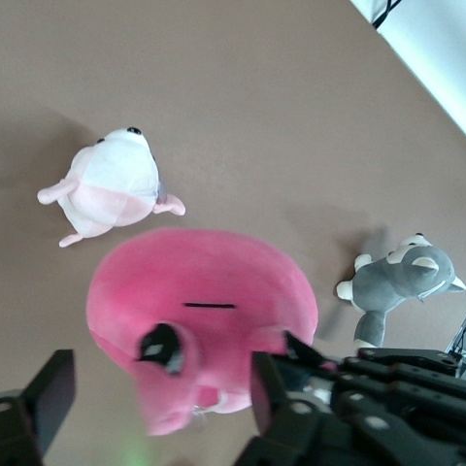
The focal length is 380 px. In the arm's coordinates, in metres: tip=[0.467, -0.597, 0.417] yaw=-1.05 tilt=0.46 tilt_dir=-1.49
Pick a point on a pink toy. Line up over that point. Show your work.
Pink toy: pixel (183, 301)
Spot straight below the gripper: (121, 314)
Gap right in the picture ~ 0.034 m
Gap up in the picture ~ 0.009 m
Picture right, in the arm's axes = (cos(yaw), sin(yaw)) = (cos(-1.05), sin(-1.05)) = (0.498, -0.867)
Picture up, in the arm's axes = (-sin(yaw), cos(yaw)) = (0.867, 0.498)
Move = gap right * picture right + gap up * picture up = 0.034 * (0.498, -0.867) + 0.009 * (0.867, 0.498) = (0.025, -0.025) m
New position = tip + move = (0.467, -0.597) + (0.025, -0.025) = (0.492, -0.622) m
Distance to move = sqrt(0.025**2 + (-0.025)**2) = 0.035 m
Lined up before the move (within 0.02 m)? 0.035 >= 0.02, so no
